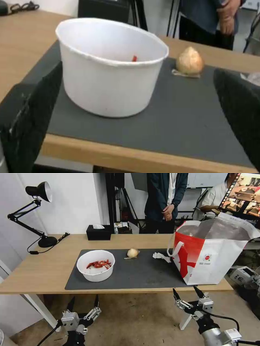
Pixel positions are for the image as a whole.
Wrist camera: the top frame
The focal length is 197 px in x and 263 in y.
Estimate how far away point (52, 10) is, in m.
0.891
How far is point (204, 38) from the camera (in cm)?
123.7
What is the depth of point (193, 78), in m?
0.571
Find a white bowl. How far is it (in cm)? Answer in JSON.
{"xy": [112, 66], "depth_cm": 30.4}
